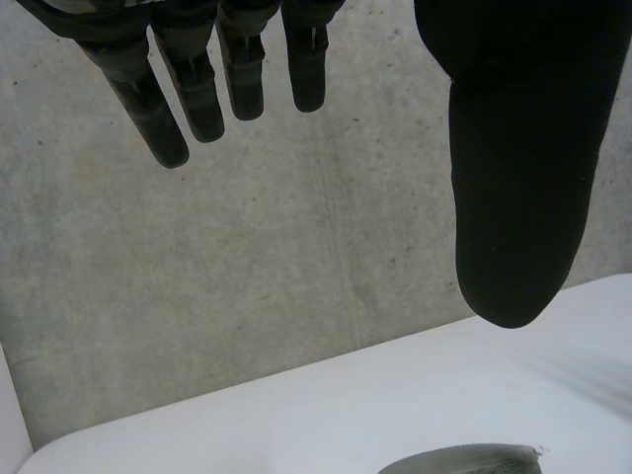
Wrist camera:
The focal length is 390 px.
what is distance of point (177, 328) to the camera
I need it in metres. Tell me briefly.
Somewhere near 0.665 meters.
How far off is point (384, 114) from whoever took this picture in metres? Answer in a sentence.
I'd say 0.725 meters.
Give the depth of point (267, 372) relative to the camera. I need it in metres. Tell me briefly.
About 0.704 meters.
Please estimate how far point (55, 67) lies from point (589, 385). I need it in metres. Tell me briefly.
Close to 0.876 meters.
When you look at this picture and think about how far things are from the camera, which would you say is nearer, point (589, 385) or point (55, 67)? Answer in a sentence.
Point (589, 385) sits closer.
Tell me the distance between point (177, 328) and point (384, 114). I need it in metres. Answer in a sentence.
I get 0.538 meters.
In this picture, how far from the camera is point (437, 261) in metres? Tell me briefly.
Estimated at 0.769 meters.
